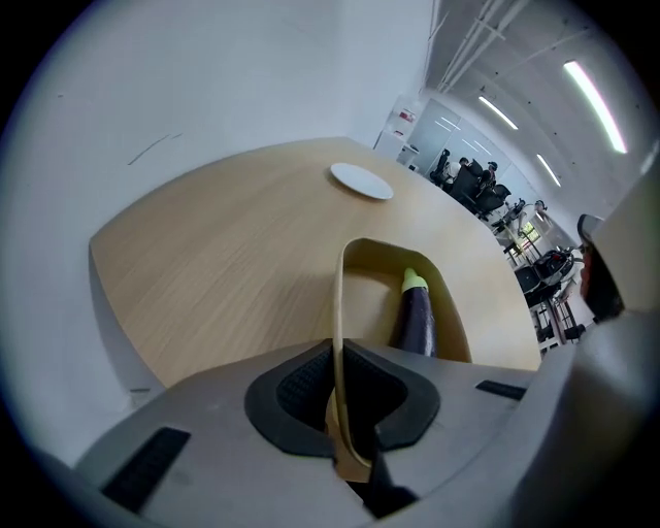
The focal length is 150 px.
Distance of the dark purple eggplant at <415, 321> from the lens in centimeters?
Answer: 13.4 centimetres
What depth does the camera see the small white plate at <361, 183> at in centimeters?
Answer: 32.2 centimetres
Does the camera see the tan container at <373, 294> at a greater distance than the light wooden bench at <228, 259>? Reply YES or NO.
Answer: YES
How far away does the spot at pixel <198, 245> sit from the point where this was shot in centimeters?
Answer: 13.1 centimetres
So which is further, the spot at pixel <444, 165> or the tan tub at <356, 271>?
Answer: the spot at pixel <444, 165>
